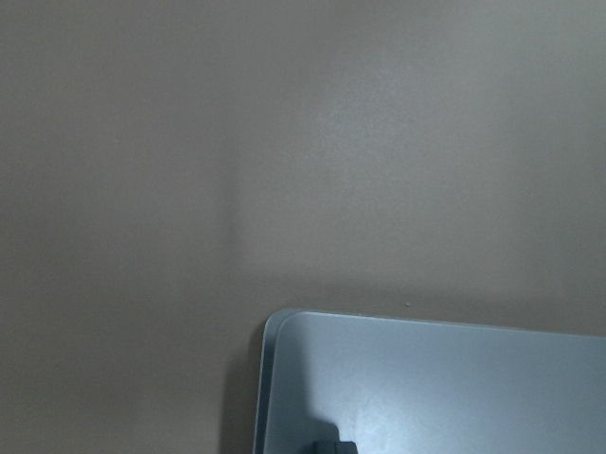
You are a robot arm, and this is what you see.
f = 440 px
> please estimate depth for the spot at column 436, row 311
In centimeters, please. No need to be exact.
About 20 cm
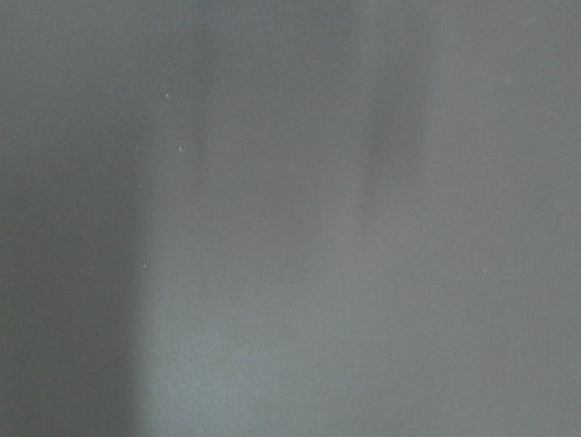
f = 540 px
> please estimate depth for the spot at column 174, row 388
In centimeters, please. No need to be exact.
About 32 cm
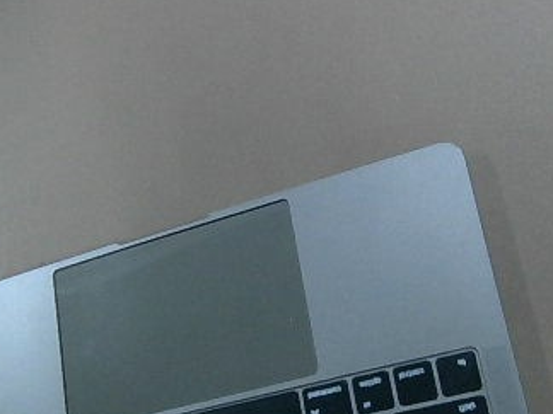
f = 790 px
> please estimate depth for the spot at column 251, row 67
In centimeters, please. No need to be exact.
About 41 cm
